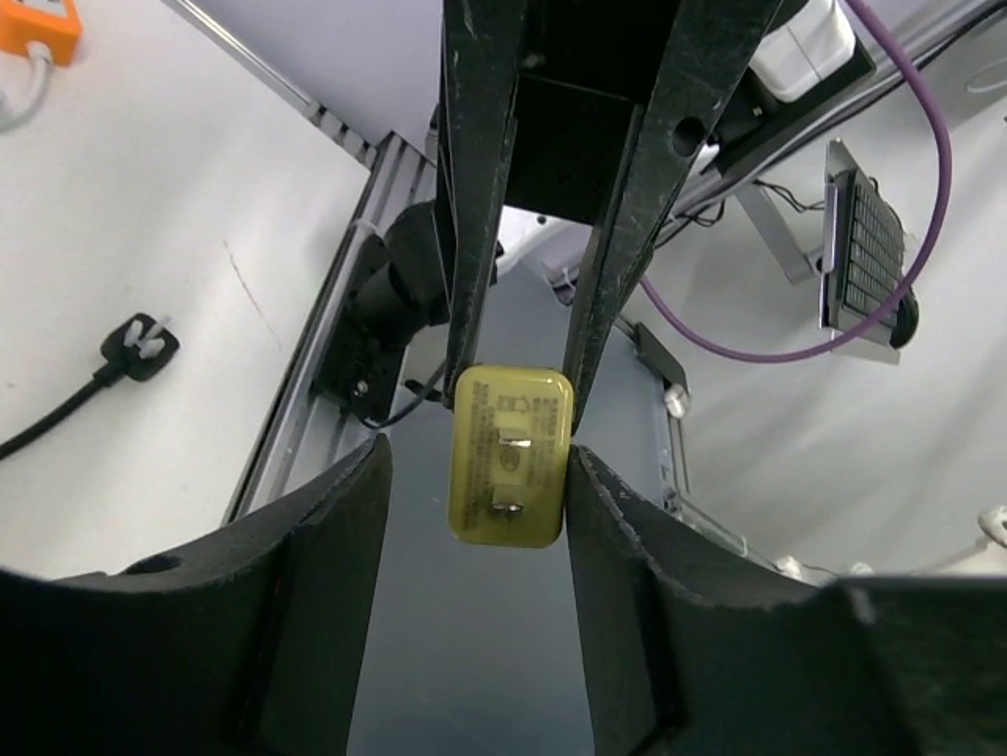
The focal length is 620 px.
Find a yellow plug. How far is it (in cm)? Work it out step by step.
Pixel: (512, 410)
Opposite edges: (505, 545), (516, 369)
Size in pixels = √((516 − 505)² + (545 − 369)²) = 176 px
Real size ≈ 4.0 cm
Depth = focal length × real size / size in pixels = 620 × 4.0 / 176 = 14.1 cm
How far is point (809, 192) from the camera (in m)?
0.744
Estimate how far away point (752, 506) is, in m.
1.316
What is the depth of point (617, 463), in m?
0.768
